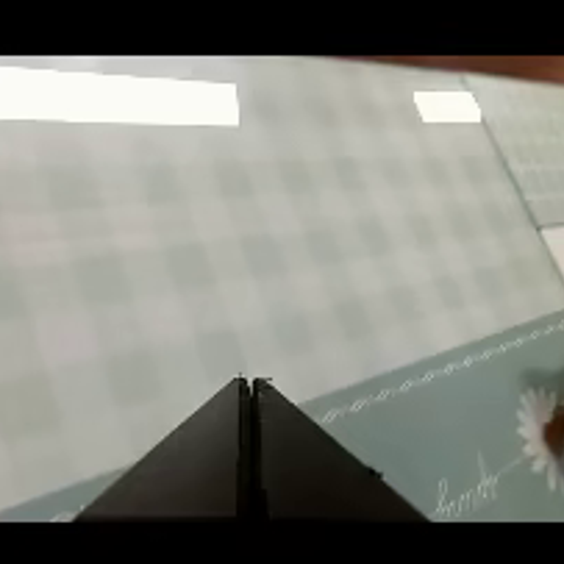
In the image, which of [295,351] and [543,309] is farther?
[543,309]

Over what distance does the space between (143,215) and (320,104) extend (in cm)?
27.1

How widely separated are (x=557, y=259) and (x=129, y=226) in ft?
1.933

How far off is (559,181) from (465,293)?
33.4cm

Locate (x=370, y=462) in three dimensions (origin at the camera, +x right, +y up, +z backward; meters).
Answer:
(0.074, -0.152, -0.559)

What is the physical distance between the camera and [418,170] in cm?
76.1

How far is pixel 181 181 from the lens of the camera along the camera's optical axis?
1.822 feet

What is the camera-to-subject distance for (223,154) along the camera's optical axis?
0.596 meters

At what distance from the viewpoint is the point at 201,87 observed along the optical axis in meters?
0.613

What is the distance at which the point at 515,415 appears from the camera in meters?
0.697

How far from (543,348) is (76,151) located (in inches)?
21.95

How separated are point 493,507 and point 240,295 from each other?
31.3cm

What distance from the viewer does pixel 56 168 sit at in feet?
1.617

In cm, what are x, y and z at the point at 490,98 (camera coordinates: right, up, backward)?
(28.5, 25.1, -93.0)

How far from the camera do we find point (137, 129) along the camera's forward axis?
0.554m

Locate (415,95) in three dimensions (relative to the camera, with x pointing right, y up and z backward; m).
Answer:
(0.161, 0.225, -0.817)

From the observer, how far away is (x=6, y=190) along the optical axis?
0.460 m

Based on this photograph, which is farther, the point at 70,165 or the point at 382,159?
the point at 382,159

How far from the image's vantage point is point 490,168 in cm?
85.7

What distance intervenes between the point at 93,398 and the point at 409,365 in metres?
0.314

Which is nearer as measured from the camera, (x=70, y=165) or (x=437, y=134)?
(x=70, y=165)
